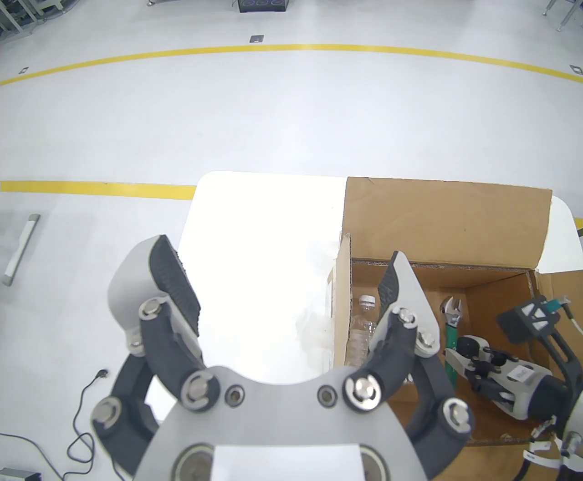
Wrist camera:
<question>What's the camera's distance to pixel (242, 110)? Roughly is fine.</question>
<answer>5 ft or so.</answer>
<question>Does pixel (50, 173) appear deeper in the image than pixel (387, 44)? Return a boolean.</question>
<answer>false</answer>
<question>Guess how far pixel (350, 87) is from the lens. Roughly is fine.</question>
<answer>Its depth is about 5 ft.</answer>
